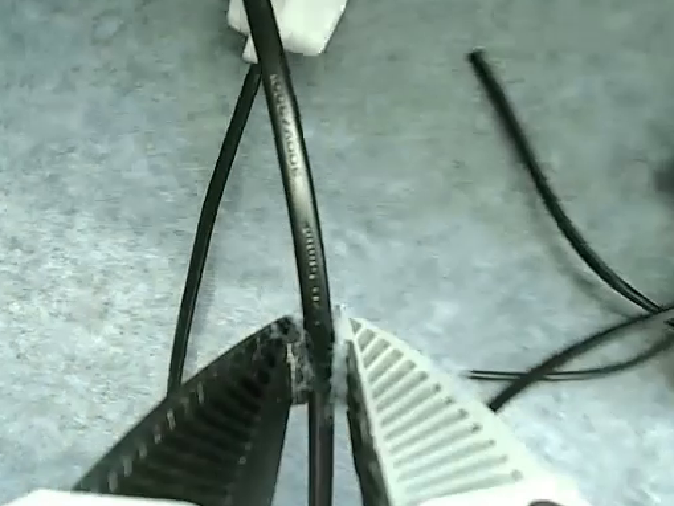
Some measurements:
The depth of the spot at (514, 452) is 9.0cm.
The camera sees the spot at (556, 151) at a depth of 20.3cm.
The z-distance from the camera to the spot at (660, 3) is 19.3cm.
In this image, the depth of the spot at (216, 4) is roughly 18.0cm.
Of the spot at (166, 23) and the spot at (250, 405), the one farther from the camera is the spot at (166, 23).
Judging by eye, the spot at (235, 244) is 20.0cm from the camera.
The vector from the spot at (235, 244) to the spot at (216, 4) has a length of 7.5cm.
